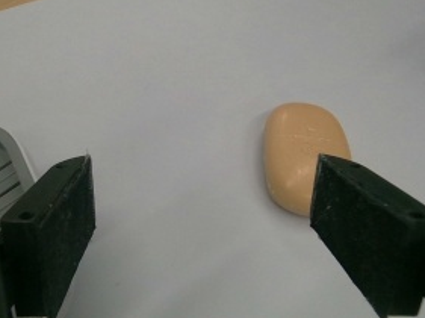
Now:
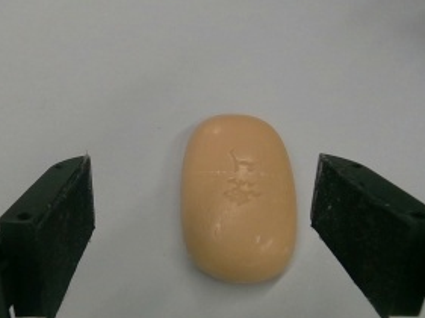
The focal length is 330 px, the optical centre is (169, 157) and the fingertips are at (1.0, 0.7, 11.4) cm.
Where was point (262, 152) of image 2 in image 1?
[326, 131]
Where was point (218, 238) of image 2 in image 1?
[293, 187]
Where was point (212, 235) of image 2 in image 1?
[288, 185]
